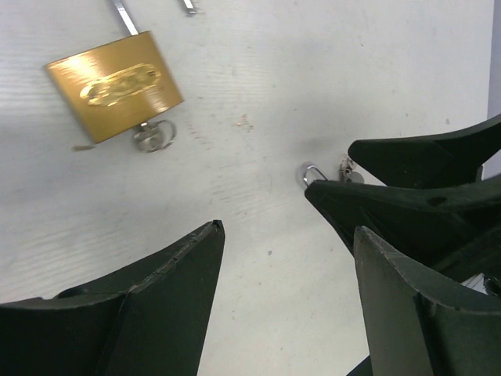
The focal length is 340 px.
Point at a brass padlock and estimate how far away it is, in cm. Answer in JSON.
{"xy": [114, 81], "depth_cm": 20.8}
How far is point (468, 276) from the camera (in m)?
0.174
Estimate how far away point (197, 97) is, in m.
0.264
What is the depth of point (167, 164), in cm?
25.6
